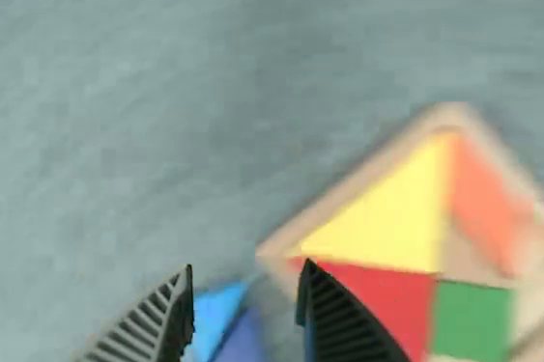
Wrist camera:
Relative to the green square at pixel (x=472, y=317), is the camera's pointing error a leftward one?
Yes
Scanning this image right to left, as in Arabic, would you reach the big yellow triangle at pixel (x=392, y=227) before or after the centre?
Before
